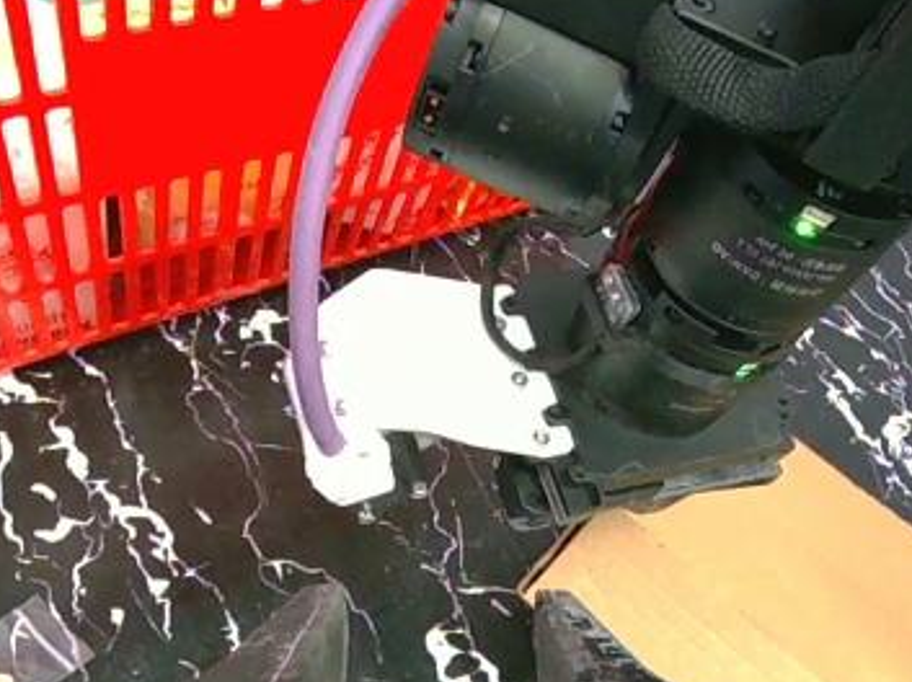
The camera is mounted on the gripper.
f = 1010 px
<question>If a printed copy of the photo were rotated by 180 degrees twice, where would the red basket located at (x=60, y=78) be, right or left?</question>
<answer>Left.</answer>
<question>In a list sorted by decreasing x-coordinate, would an object exactly at the image centre come after or before the cardboard located at (x=789, y=600)?</question>
<answer>After.</answer>
